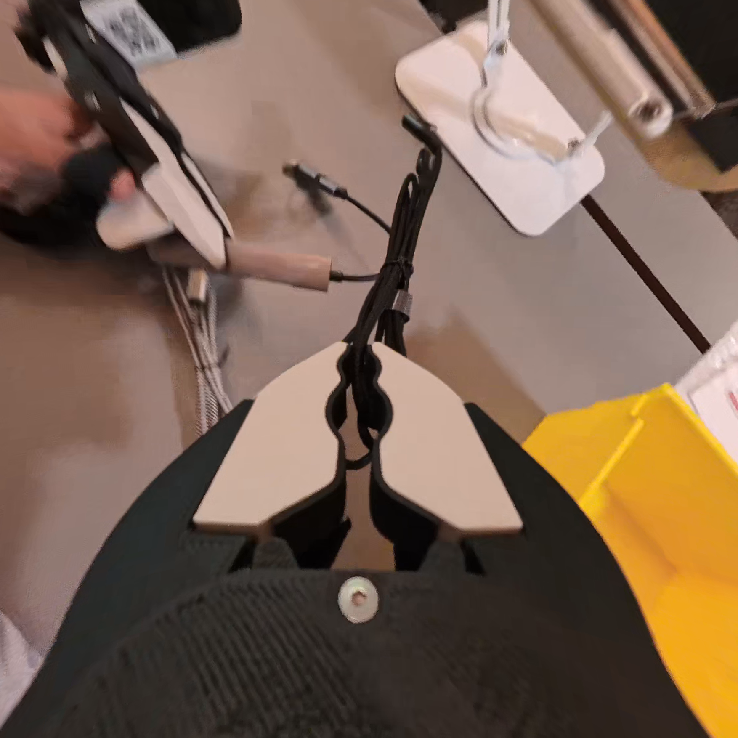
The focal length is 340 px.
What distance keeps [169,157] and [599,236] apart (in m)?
0.411

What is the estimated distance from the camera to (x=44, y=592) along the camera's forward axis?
197 mm

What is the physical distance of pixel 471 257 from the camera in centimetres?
32.5

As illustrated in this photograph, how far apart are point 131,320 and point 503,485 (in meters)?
0.262

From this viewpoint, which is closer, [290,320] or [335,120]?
[290,320]

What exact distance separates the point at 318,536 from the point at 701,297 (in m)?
0.527

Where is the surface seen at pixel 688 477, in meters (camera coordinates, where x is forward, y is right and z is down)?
(0.252, 0.231, 0.078)

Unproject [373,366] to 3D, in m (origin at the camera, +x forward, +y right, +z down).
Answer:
(0.123, 0.001, -0.001)

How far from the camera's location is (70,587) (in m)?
0.201

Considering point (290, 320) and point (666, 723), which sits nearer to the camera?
point (666, 723)

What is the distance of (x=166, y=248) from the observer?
0.680ft

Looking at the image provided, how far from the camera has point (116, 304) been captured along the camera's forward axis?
0.769 feet

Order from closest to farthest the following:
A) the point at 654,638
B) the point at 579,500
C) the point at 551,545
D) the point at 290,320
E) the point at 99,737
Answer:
the point at 99,737 → the point at 551,545 → the point at 579,500 → the point at 290,320 → the point at 654,638

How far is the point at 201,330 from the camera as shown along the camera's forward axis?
0.234m

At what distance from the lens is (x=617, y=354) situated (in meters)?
0.352

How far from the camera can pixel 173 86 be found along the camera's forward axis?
274 millimetres

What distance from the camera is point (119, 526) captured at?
0.063 meters

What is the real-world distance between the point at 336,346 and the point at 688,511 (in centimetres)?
32.3

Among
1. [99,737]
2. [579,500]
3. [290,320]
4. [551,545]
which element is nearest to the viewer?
[99,737]

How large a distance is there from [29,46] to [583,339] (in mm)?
468

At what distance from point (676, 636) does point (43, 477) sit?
483 millimetres

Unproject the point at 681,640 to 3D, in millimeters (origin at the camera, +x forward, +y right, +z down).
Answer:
(280, 250, 217)

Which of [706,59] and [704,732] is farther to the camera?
[706,59]
